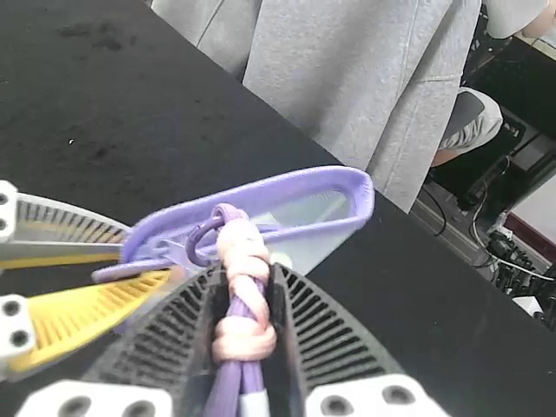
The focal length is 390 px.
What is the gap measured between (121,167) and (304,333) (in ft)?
1.135

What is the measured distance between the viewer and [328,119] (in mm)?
597

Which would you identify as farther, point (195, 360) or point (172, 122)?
point (172, 122)

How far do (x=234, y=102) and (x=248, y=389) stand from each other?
0.428 metres

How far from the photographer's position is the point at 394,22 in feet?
1.619

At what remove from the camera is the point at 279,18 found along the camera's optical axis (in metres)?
0.562

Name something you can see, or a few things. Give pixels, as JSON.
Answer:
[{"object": "knotted cord", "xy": [239, 300]}]

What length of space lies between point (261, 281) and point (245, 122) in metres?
0.370

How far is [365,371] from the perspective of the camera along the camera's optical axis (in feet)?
0.278

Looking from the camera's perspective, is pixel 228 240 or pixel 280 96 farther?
pixel 280 96

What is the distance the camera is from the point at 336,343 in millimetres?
93

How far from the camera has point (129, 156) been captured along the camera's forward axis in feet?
1.313

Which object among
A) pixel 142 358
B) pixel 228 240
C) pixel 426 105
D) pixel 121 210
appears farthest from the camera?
pixel 426 105

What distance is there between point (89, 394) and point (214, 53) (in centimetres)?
64.3

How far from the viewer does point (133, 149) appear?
15.99 inches

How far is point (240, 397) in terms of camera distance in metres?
0.100

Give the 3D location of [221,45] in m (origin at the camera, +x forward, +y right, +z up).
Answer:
(0.636, -0.102, 0.264)

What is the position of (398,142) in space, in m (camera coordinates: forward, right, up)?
(0.566, 0.164, 0.096)
